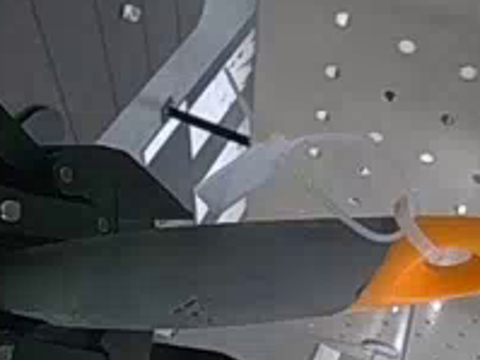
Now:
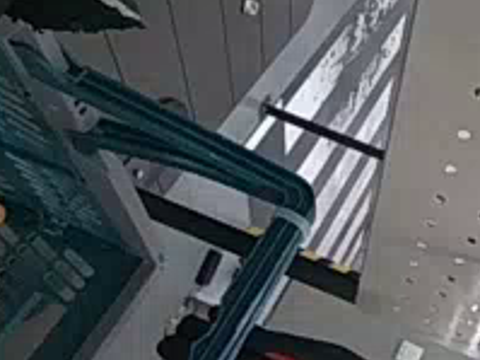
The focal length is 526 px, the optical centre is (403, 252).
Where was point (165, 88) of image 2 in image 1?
[35, 96]
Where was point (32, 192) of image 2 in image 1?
out of view
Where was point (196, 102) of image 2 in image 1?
[73, 112]
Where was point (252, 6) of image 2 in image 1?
[132, 12]
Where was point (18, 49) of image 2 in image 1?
out of view
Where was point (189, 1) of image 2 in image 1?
[58, 7]
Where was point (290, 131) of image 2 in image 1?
[196, 134]
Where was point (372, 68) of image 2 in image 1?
hidden
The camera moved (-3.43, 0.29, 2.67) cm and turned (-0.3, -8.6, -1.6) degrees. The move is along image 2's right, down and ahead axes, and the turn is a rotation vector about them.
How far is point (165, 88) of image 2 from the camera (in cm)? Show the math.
Same point in image 1: (35, 96)
Lens distortion: too large to triangulate
Depth by eye ~ 53.8 cm
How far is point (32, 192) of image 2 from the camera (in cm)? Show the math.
Same point in image 1: out of view, so can't triangulate
Depth by eye ~ 31.2 cm
